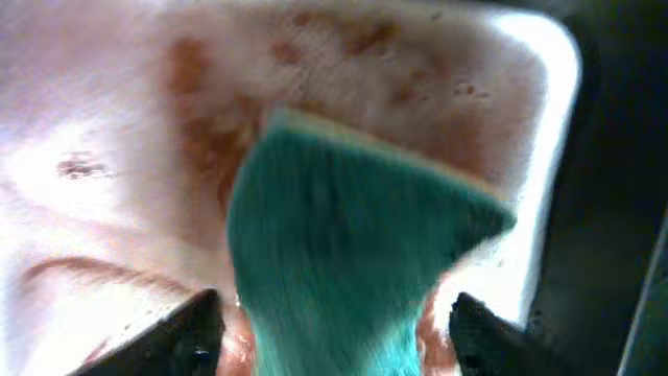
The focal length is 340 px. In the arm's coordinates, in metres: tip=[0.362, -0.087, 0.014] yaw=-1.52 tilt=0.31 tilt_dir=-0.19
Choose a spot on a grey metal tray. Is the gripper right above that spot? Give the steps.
Grey metal tray: at (501, 73)
Where the gripper would land: (330, 290)
Error right in the picture: about 0.050 m
Error up in the picture: about 0.068 m
Picture right, in the arm's axes = (cos(yaw), sin(yaw)) = (cos(-1.52), sin(-1.52)) = (0.051, -0.999)
Picture up, in the arm's axes = (-sin(yaw), cos(yaw)) = (0.999, 0.051)
Move = error right * picture right + error up * picture up = 0.050 * (0.051, -0.999) + 0.068 * (0.999, 0.051) = (0.070, -0.046) m
New position = tip + move = (0.362, -0.087) + (0.070, -0.046) = (0.432, -0.133) m
Length of the move = sqrt(0.070^2 + (-0.046)^2) = 0.084 m
Lined up (within 0.02 m)? 0.084 >= 0.02, so no
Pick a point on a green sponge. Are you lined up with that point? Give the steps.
Green sponge: at (355, 240)
Where the gripper would land: (330, 290)
Error right in the picture: about 0.008 m
Error up in the picture: about 0.017 m
Picture right, in the arm's axes = (cos(yaw), sin(yaw)) = (cos(-1.52), sin(-1.52)) = (0.051, -0.999)
Picture up, in the arm's axes = (-sin(yaw), cos(yaw)) = (0.999, 0.051)
Move = error right * picture right + error up * picture up = 0.008 * (0.051, -0.999) + 0.017 * (0.999, 0.051) = (0.017, -0.007) m
New position = tip + move = (0.362, -0.087) + (0.017, -0.007) = (0.379, -0.094) m
Length of the move = sqrt(0.017^2 + (-0.007)^2) = 0.018 m
Lined up (within 0.02 m)? 0.018 < 0.02, so yes
